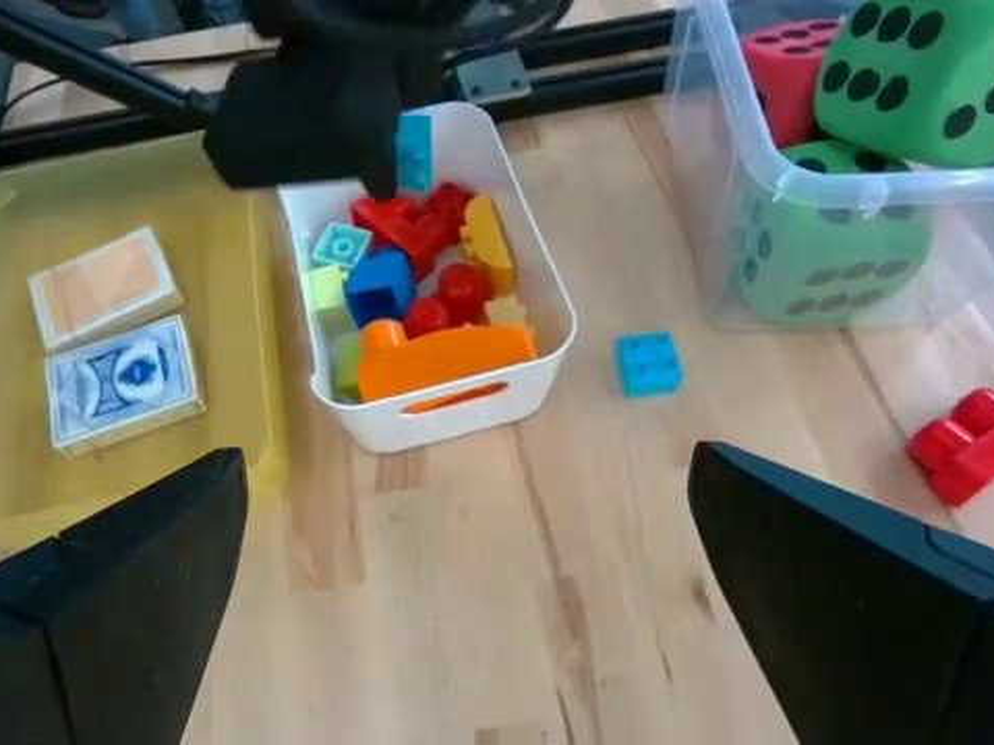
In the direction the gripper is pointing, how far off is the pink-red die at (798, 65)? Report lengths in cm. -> 33.1 centimetres forward.
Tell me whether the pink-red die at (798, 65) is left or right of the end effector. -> For the pink-red die at (798, 65), it's right.
